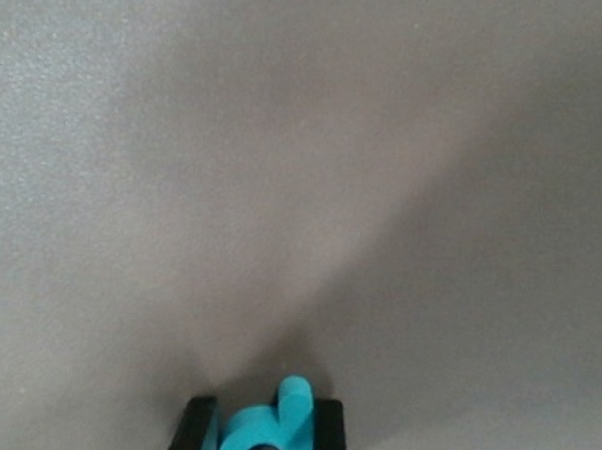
depth reading for the point at <561, 181> (centimeters) ... 14.7
distance the point at <39, 144> to the point at <288, 206> (centimeters) ... 5.9
camera depth of the point at <99, 423> (centimeters) ... 15.8
the point at <495, 78> camera range (centimeters) ... 14.1
depth at the point at <570, 61> (centimeters) ... 14.1
depth at the point at <39, 144> (centimeters) ... 14.0
